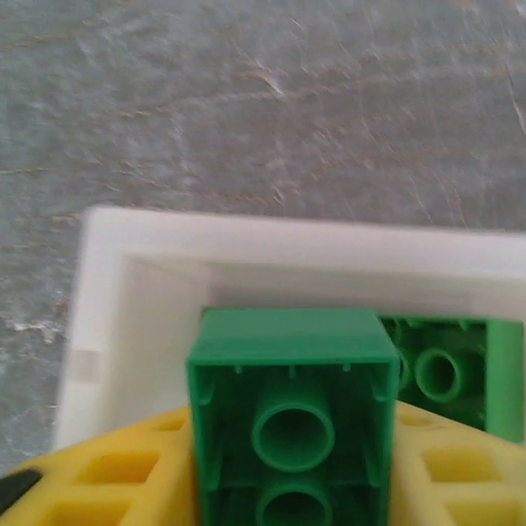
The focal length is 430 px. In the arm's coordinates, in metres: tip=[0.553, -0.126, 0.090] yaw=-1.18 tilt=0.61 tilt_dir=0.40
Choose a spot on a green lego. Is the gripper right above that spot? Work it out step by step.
Green lego: pixel (292, 406)
Where the gripper would land: (293, 423)
Offset right in the image: about 0.000 m
Offset up in the image: about 0.009 m
Image right, in the arm's axes = (cos(yaw), sin(yaw)) = (cos(-1.18), sin(-1.18)) = (0.381, -0.925)
Image up, in the arm's axes = (-sin(yaw), cos(yaw)) = (0.925, 0.381)
Move = offset right * image right + offset up * image up = 0.000 * (0.381, -0.925) + 0.009 * (0.925, 0.381) = (0.008, 0.003) m
Goal = tip + move = (0.553, -0.126) + (0.008, 0.003) = (0.561, -0.123) m
Length of the move = sqrt(0.008^2 + 0.003^2) = 0.009 m
Lined up (within 0.02 m)? 0.009 < 0.02, so yes
